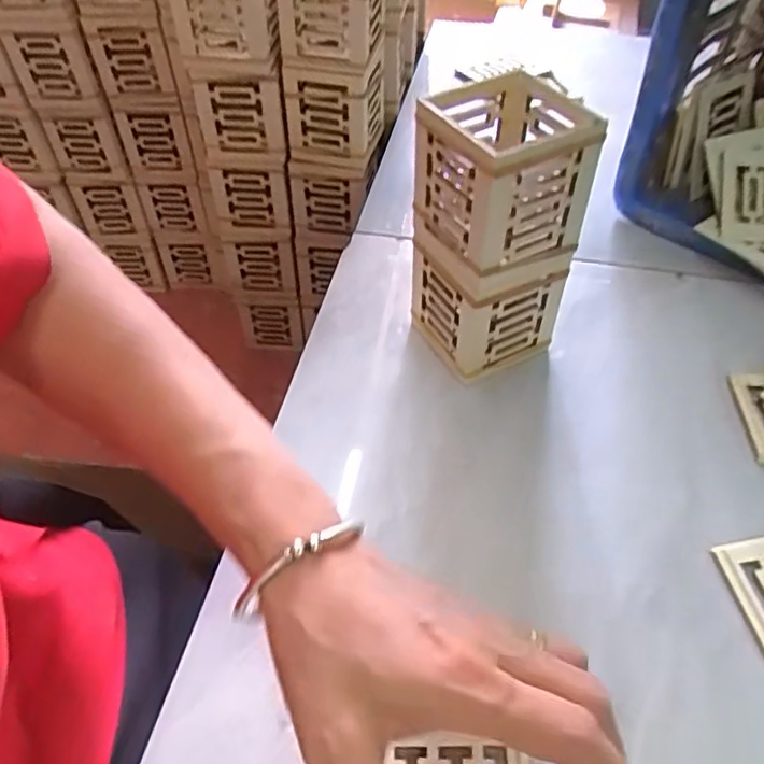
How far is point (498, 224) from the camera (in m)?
0.356
